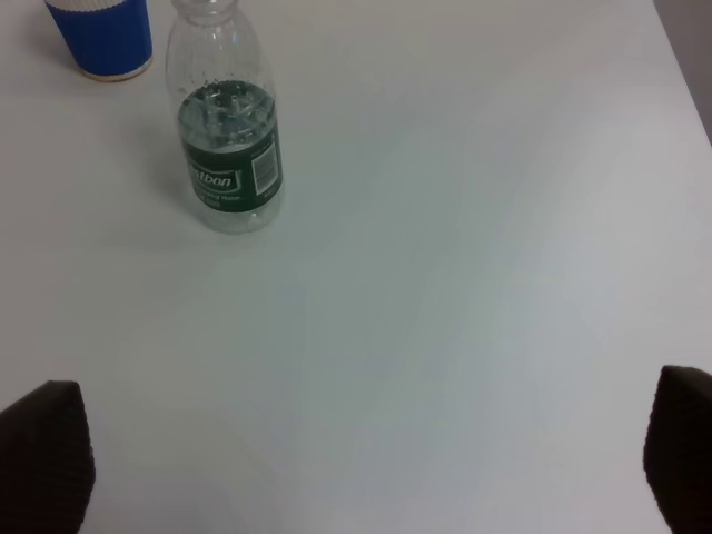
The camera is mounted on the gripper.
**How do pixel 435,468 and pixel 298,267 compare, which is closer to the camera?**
pixel 435,468

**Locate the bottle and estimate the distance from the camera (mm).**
228,146, 381 mm

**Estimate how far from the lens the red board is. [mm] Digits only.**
red board not found

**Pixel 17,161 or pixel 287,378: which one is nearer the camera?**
pixel 287,378

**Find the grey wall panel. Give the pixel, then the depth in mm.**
no grey wall panel in this image

